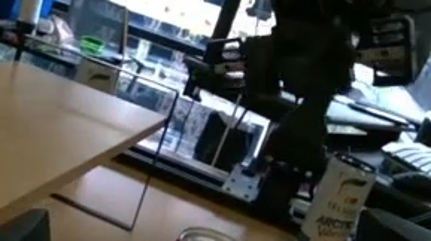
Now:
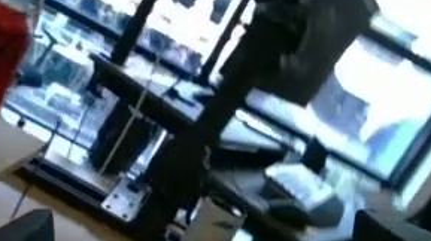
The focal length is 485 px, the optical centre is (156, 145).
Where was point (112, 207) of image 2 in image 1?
[232, 189]
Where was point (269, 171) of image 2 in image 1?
[386, 148]
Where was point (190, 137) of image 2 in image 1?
[299, 111]
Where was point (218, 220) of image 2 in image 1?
[348, 178]
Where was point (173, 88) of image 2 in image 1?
hidden
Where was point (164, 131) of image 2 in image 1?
[266, 125]
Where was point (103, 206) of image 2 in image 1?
[223, 189]
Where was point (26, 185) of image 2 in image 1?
[146, 176]
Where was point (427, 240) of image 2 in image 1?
on the gripper
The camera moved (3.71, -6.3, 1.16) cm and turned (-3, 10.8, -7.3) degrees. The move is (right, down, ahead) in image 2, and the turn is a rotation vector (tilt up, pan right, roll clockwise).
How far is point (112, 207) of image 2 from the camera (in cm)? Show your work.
Match in image 1: (232, 189)
Lens distortion: small
Without the rotation = (232, 189) rotated by (3, -10.8, 7.3) degrees = (136, 167)
Disparity in y = 167 − 207 = -40 px
Pixels from centre = 167 − 145 = 22 px
Depth = (focal length × move down − pixels from centre × move ahead) ÷ disparity = (485 × (-6.3) − 22 × 1.16) ÷ (-40) = (-3055.5 − 25.52) ÷ (-40) = -3081.02 ÷ (-40) = 77.0 cm
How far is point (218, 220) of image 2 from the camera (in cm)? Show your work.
Match in image 1: (348, 178)
Lens distortion: small
Without the rotation = (348, 178) rotated by (3, -10.8, 7.3) degrees = (245, 169)
Disparity in y = 169 − 220 = -51 px
Pixels from centre = 169 − 145 = 24 px
Depth = (focal length × move down − pixels from centre × move ahead) ÷ disparity = (485 × (-6.3) − 24 × 1.16) ÷ (-51) = (-3055.5 − 27.84) ÷ (-51) = -3083.34 ÷ (-51) = 60.5 cm
